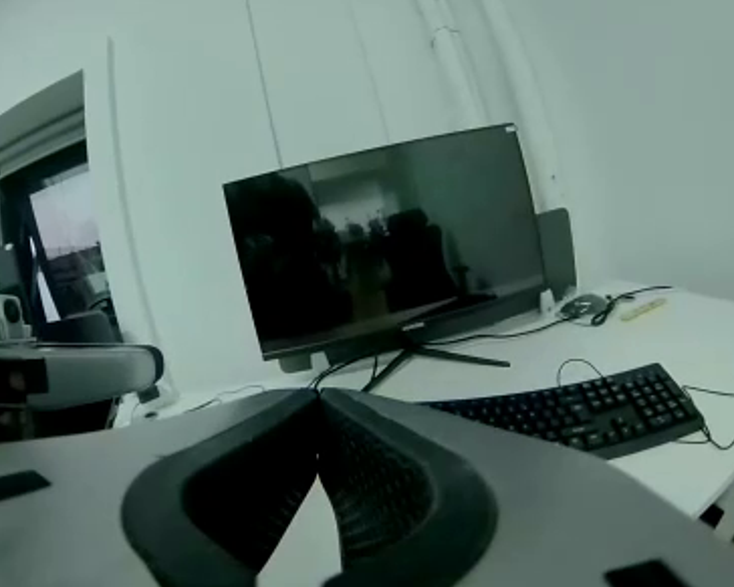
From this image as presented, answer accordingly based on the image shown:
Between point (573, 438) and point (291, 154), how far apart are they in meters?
0.822

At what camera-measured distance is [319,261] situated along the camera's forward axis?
0.580 metres

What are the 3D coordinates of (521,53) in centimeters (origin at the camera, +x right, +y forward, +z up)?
(48.9, 70.6, 68.1)

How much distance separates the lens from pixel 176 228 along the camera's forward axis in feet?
2.374

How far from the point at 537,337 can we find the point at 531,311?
14.1 centimetres

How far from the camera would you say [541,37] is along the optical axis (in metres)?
0.713

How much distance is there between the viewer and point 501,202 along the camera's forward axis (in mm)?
599

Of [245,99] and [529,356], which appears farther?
[245,99]

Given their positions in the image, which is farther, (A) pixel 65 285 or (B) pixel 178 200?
(A) pixel 65 285

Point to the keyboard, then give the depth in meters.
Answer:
(579, 406), 0.395 meters

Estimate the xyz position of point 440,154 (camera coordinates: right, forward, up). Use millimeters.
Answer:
(153, 566, 271)

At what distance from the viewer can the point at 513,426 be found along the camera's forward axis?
405mm

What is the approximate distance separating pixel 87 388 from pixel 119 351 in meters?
0.025

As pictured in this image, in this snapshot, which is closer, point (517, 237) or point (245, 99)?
point (517, 237)

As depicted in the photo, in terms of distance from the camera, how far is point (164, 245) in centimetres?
72.5

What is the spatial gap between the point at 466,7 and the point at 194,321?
51.17 inches

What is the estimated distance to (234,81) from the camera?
2.205 ft

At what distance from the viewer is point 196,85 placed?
65.4cm
